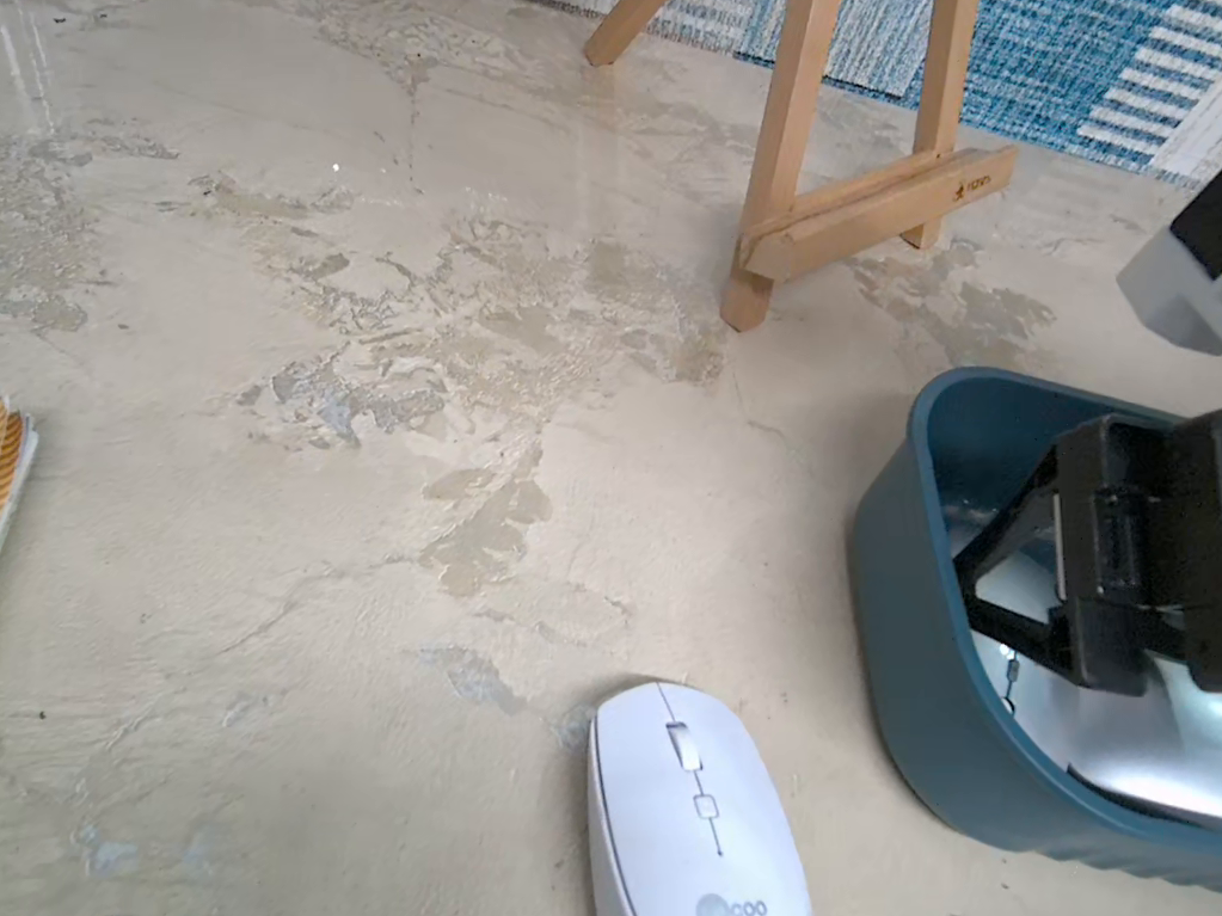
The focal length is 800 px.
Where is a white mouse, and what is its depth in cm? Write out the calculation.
Position in the image: (701, 875)
Endpoints: (591, 887), (802, 864)
Size in pixels = sqrt((802 - 591)^2 + (887 - 864)^2) = 212 px
Actual size ≈ 5.9 cm
Depth = focal length * actual size / size in pixels = 800 * 5.9 / 212 = 22.3 cm
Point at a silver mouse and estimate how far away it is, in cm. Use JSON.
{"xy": [1220, 767], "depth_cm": 27.0}
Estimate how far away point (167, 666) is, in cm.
23.9
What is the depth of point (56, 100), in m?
0.36
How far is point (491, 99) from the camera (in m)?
0.44
